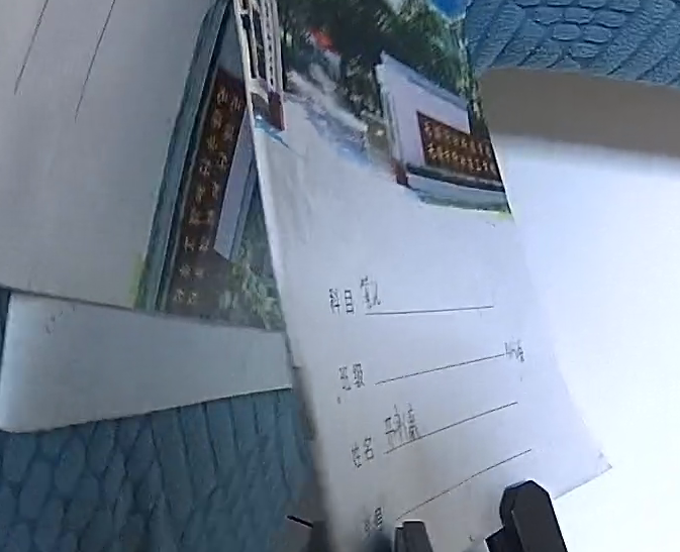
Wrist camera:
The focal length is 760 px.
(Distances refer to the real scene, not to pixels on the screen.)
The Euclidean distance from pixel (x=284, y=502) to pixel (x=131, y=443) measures 106 millimeters.
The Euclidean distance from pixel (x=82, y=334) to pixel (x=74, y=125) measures 43 millimeters.
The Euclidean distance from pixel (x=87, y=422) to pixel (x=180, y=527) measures 59 millimeters.
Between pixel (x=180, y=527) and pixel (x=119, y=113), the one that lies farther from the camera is pixel (x=180, y=527).
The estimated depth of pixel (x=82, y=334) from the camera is 149 millimeters.
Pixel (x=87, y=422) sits 154 millimeters from the camera.
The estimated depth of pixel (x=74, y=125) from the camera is 134 millimeters.
